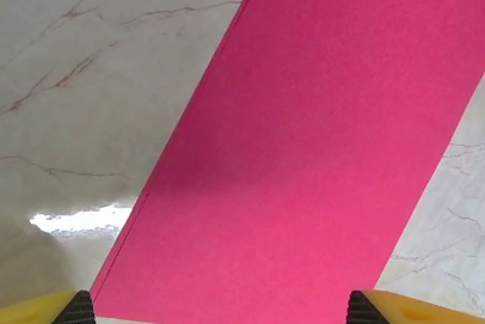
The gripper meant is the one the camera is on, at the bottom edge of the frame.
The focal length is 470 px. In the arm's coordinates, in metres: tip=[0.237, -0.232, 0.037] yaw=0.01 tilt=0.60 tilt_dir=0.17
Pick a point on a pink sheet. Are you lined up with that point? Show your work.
Pink sheet: pixel (300, 158)
Where the gripper would land if lowered vertically: (168, 261)
Gap right in the picture ≈ 0.038 m
Gap up in the picture ≈ 0.017 m
Picture right, in the arm's axes = (cos(yaw), sin(yaw)) = (cos(0.01), sin(0.01)) = (1.000, 0.010)
Picture up, in the arm's axes = (-sin(yaw), cos(yaw)) = (-0.010, 1.000)
Move = gap right · picture right + gap up · picture up = 0.038 · (1.000, 0.010) + 0.017 · (-0.010, 1.000) = (0.038, 0.017) m
New position = tip + move = (0.237, -0.232) + (0.038, 0.017) = (0.275, -0.215) m
Distance to move = √(0.038² + 0.017²) = 0.042 m
Lined up (within 0.02 m)? 0.042 ≥ 0.02, so no
